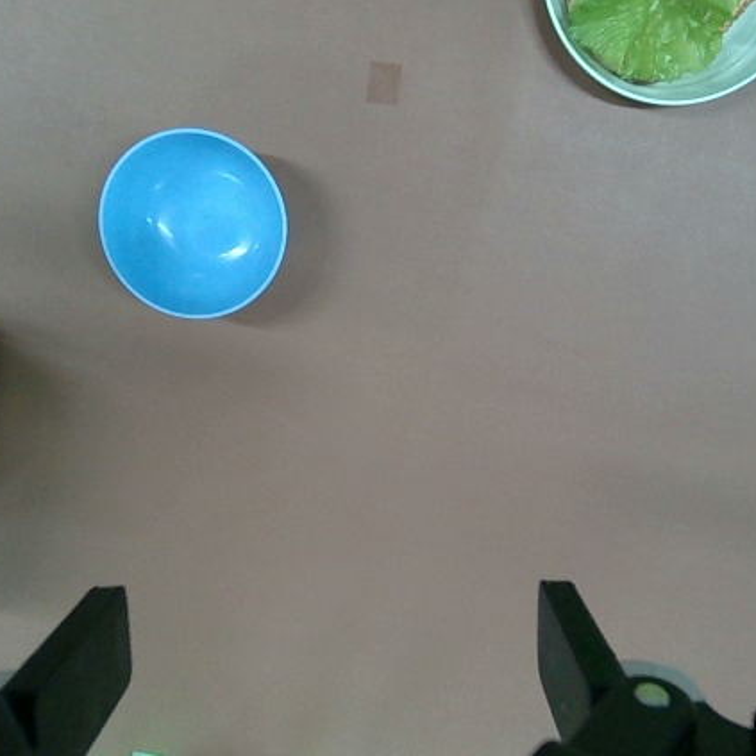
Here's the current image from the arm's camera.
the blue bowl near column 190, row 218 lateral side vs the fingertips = left
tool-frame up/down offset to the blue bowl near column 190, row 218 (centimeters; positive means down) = -12
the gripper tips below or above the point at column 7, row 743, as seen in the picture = above
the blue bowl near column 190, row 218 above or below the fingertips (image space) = above
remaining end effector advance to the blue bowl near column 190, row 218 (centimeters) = 39
